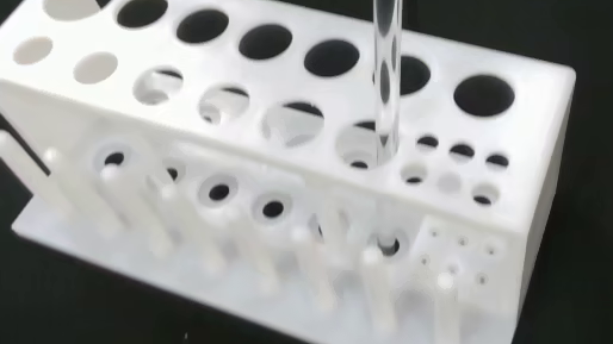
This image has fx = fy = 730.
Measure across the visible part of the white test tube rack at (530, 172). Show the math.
True size ≈ 13.0 cm
Opposite edges: (231, 311), (301, 7)
Apparent size = √((301 - 231)² + (311 - 7)²) = 312 px
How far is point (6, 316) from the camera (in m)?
0.319
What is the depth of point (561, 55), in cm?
37.9
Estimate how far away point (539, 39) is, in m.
0.387
